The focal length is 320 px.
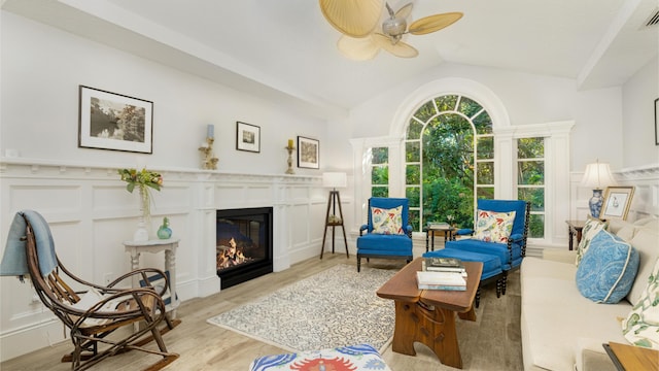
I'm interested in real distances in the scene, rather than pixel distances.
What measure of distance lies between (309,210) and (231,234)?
1563mm

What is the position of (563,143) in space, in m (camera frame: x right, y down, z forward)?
(3.08, -0.55, 4.18)

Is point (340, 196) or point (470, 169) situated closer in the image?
point (470, 169)

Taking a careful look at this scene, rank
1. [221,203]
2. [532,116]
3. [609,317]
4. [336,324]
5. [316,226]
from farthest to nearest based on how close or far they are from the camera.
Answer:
[316,226]
[532,116]
[221,203]
[336,324]
[609,317]

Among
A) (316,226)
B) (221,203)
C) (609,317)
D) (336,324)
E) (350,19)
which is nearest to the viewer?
(609,317)

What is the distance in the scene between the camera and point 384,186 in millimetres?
5438

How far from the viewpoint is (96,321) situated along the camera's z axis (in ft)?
6.42

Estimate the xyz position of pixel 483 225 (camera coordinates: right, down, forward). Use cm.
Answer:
(191, 49, 394)

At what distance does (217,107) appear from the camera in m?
3.76

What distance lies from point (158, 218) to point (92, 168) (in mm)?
737

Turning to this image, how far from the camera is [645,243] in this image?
1875 mm

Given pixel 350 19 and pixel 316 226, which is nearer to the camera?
pixel 350 19

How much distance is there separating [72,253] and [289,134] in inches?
123

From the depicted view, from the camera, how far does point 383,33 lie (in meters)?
2.82

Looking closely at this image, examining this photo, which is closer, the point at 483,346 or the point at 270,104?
the point at 483,346

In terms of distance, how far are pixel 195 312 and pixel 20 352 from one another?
1172 mm

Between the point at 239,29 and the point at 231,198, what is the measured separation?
1.85 meters

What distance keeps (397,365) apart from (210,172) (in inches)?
102

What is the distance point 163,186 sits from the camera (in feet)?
10.1

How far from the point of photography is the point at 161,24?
267 cm

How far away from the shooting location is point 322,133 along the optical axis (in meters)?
5.76

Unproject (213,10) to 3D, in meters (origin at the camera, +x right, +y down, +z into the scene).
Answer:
(-1.00, -1.50, 2.74)

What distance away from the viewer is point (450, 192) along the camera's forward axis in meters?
5.02
